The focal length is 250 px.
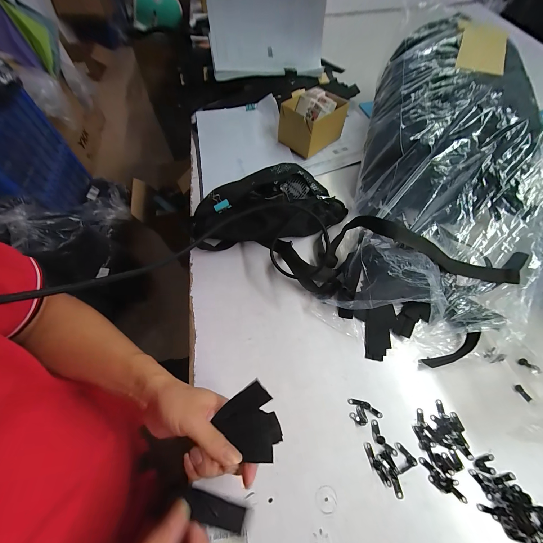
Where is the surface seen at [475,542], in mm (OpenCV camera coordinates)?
(227, 302, 274)

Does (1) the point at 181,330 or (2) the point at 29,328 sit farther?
(1) the point at 181,330

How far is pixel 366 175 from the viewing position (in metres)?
0.441

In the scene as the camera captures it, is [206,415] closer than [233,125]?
Yes

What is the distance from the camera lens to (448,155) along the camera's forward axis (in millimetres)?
400

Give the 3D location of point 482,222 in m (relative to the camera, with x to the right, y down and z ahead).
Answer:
(0.342, -0.080, 0.399)

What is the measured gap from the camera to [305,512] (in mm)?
289

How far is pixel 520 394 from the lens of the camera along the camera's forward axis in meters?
0.343

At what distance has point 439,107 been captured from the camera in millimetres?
397

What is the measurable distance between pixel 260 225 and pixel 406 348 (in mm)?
298

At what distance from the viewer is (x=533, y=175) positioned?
0.383 metres

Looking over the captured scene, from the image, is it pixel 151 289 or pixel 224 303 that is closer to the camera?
pixel 224 303

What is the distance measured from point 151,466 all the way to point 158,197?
100.1 centimetres

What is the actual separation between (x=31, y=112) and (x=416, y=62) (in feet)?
5.225

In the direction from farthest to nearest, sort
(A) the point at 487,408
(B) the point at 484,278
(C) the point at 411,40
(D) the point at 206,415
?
(C) the point at 411,40 → (B) the point at 484,278 → (A) the point at 487,408 → (D) the point at 206,415

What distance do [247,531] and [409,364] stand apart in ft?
0.960

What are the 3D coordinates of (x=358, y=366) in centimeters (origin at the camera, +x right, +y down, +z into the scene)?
(12.8, 14.0, 36.2)

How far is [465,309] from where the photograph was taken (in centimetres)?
36.1

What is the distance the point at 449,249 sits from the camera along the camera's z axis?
39.8cm

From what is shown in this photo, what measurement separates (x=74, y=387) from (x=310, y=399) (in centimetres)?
33.0

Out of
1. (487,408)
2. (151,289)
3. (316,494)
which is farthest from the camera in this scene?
(151,289)

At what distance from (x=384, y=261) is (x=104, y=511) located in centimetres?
45.5

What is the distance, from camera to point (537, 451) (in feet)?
1.005
